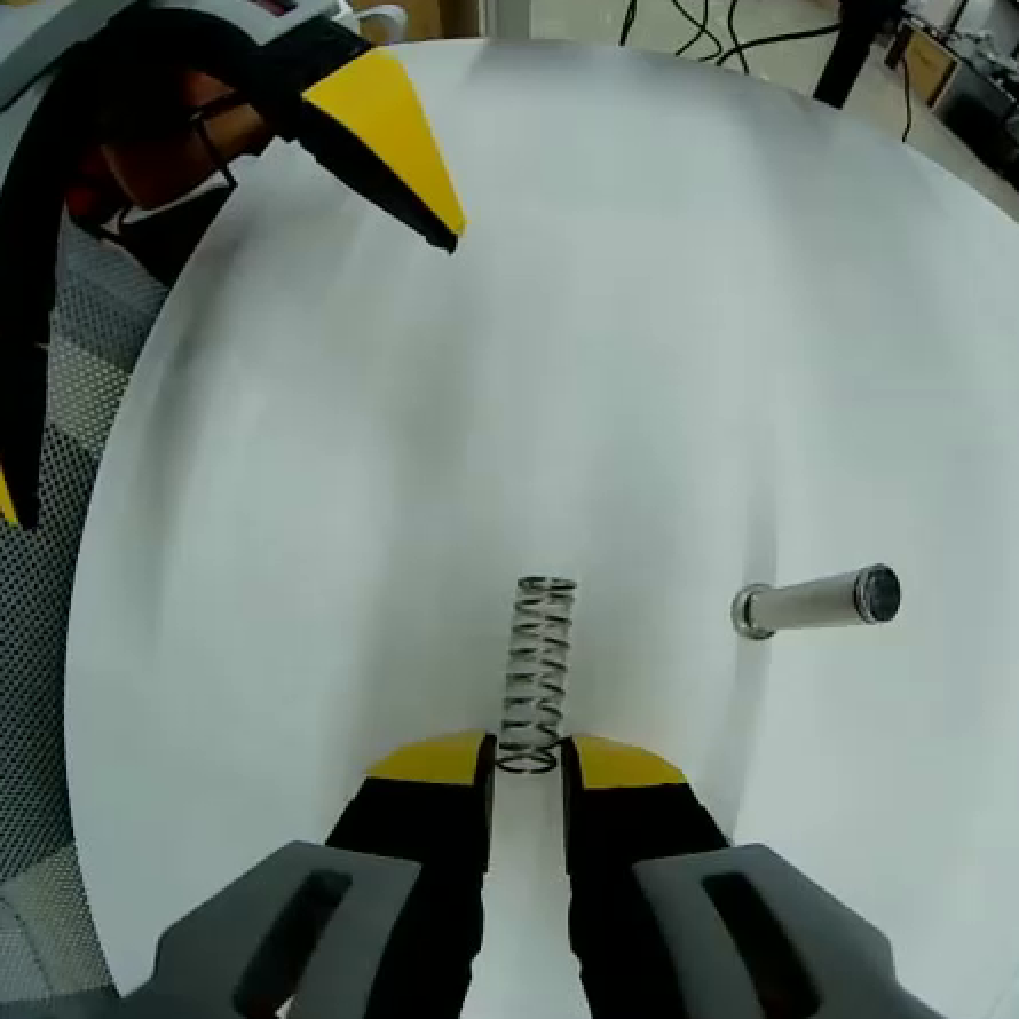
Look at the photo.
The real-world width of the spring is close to 1.5 centimeters.
